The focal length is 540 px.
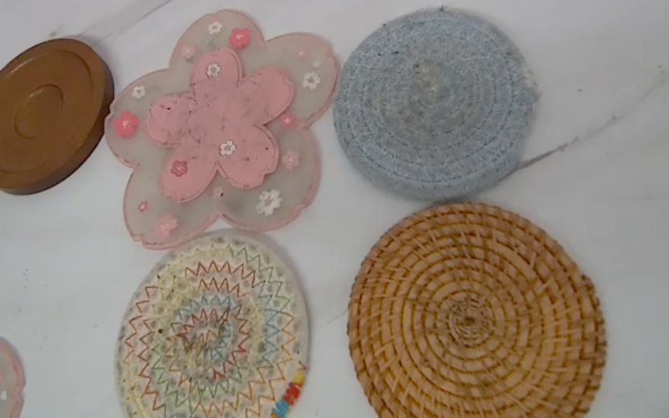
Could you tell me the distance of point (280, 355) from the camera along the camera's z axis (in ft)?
0.86

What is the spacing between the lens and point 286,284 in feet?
0.89

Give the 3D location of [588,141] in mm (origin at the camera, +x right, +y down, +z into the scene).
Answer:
(120, -32, 268)

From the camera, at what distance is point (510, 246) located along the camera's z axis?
0.25 meters

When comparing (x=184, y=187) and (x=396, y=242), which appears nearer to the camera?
(x=396, y=242)

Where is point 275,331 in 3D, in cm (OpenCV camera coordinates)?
(-3.0, 5.5, 26.5)

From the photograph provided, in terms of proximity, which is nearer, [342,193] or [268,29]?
[342,193]

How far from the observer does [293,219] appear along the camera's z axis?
28.5cm

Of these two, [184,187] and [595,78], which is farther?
[184,187]

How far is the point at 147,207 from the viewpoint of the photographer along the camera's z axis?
12.14 inches

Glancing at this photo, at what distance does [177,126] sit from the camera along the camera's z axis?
1.065 ft

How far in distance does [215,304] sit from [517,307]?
0.14 metres

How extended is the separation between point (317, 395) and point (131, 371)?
9.9cm

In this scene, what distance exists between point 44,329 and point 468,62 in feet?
0.91

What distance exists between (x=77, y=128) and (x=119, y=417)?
169 millimetres

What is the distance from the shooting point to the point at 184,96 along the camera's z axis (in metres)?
0.33

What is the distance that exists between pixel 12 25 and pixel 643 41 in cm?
43.3

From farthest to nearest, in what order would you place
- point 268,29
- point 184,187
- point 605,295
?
1. point 268,29
2. point 184,187
3. point 605,295

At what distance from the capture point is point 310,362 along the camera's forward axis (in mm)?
262

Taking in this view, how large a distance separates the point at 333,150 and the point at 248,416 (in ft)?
0.44

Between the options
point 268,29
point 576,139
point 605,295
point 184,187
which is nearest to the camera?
point 605,295

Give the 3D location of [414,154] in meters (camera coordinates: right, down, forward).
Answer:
(0.039, -0.028, 0.279)

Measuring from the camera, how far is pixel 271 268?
0.908 feet
